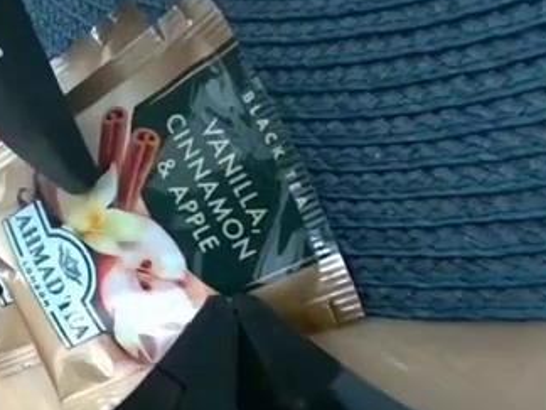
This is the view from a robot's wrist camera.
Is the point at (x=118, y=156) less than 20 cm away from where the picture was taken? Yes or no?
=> yes
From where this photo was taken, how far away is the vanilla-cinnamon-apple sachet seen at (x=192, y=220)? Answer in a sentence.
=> Seen from the camera, the vanilla-cinnamon-apple sachet seen at (x=192, y=220) lies at a depth of 9.7 cm.
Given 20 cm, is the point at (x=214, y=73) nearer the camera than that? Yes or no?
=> yes
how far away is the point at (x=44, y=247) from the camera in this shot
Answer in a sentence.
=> Relative to the camera, the point at (x=44, y=247) sits at a depth of 10.7 cm.
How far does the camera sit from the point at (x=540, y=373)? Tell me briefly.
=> The depth at the point at (x=540, y=373) is 7.8 cm.
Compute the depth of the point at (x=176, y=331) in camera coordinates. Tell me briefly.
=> The point at (x=176, y=331) is at a depth of 9.7 cm.
